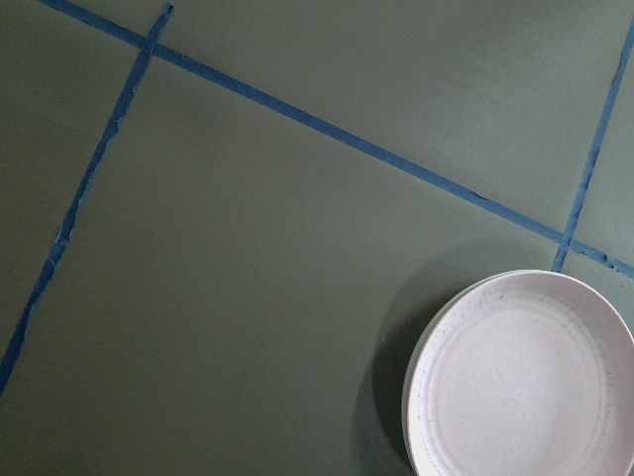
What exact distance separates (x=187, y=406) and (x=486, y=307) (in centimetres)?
26.2

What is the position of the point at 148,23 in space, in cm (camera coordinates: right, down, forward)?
(-13.3, -17.1, 36.2)

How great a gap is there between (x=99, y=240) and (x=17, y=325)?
8.5cm

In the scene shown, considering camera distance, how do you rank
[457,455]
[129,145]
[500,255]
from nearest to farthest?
[129,145] < [457,455] < [500,255]

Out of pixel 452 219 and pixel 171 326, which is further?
pixel 452 219

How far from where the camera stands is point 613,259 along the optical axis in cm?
44.6

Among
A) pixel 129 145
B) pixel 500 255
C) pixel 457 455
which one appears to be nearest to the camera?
pixel 129 145

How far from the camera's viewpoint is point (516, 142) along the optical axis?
0.427 meters

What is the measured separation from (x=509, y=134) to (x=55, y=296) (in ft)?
1.334

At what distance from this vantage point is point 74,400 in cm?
34.6

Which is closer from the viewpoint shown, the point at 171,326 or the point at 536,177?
the point at 171,326

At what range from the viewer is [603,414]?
0.420 m

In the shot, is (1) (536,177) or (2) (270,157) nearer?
(2) (270,157)

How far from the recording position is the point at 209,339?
0.367 metres

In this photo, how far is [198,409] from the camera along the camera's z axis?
1.195 feet

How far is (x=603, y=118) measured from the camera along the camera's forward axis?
0.446 meters

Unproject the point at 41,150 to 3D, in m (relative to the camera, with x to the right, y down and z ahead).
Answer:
(-0.207, -0.068, 0.345)

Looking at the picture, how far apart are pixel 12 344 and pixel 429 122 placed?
0.378 m

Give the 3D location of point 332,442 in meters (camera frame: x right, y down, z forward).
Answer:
(0.012, 0.169, 0.385)

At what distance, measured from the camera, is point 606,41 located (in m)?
0.450

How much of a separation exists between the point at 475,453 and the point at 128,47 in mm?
442

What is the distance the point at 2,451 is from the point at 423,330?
332mm

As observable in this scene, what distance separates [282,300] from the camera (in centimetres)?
37.9
